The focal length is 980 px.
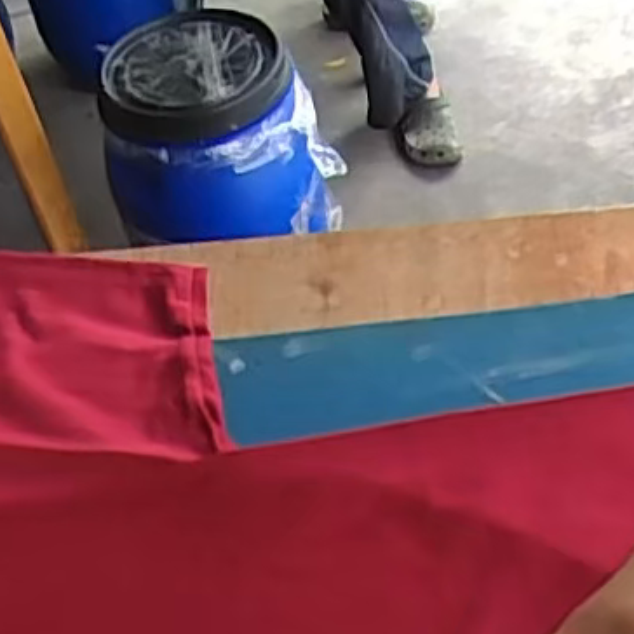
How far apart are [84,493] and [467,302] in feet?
0.762

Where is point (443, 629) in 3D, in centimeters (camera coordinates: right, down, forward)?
(5.5, 13.5, 43.5)

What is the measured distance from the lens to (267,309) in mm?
568

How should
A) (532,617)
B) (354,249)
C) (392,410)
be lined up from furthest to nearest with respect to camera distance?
1. (354,249)
2. (392,410)
3. (532,617)

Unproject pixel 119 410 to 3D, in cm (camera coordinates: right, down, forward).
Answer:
(-10.5, 4.9, 52.7)

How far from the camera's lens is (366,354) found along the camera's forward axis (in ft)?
1.754

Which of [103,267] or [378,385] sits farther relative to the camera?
[103,267]

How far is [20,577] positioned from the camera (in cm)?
46.2

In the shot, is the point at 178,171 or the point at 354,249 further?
the point at 178,171

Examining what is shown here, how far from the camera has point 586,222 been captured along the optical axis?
1.928ft

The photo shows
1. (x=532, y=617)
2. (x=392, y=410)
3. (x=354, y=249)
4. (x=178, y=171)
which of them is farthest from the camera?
(x=178, y=171)

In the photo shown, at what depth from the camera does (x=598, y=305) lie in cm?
53.8

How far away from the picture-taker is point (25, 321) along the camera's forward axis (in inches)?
22.63

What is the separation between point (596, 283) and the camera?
0.559m

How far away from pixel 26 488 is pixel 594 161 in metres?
1.548

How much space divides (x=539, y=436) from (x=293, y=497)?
12.4 cm

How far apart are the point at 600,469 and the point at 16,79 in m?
1.036

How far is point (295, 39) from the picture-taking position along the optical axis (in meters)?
2.120

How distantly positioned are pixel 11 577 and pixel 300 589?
0.133 meters

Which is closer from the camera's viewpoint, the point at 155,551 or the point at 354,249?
the point at 155,551

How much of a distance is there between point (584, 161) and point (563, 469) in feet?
4.815

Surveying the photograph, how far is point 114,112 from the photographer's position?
1268 mm

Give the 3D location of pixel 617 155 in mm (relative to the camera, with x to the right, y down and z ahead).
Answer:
(572, -307, 1838)
